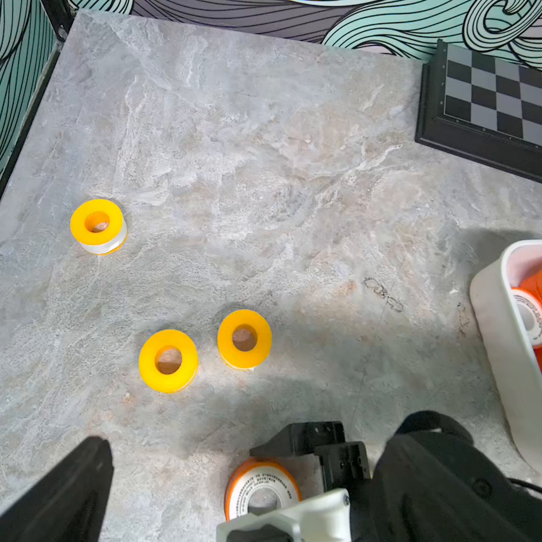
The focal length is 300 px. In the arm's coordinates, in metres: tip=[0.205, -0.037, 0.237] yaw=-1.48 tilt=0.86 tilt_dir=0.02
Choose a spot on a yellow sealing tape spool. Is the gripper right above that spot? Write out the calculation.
Yellow sealing tape spool: pixel (245, 320)
Where the gripper would land: (228, 418)
Gap right in the image: about 0.015 m
Gap up in the image: about 0.093 m
Image right, in the arm's axes = (cos(yaw), sin(yaw)) = (cos(-1.48), sin(-1.48)) = (0.091, -0.996)
Image up, in the arm's axes = (-sin(yaw), cos(yaw)) = (0.996, 0.091)
Move = gap right * image right + gap up * image up = 0.015 * (0.091, -0.996) + 0.093 * (0.996, 0.091) = (0.094, -0.006) m
Target = tip + move = (0.205, -0.037) + (0.094, -0.006) = (0.299, -0.043) m
Distance to move = sqrt(0.094^2 + (-0.006)^2) = 0.094 m
Lined up (within 0.02 m)? 0.094 >= 0.02, so no
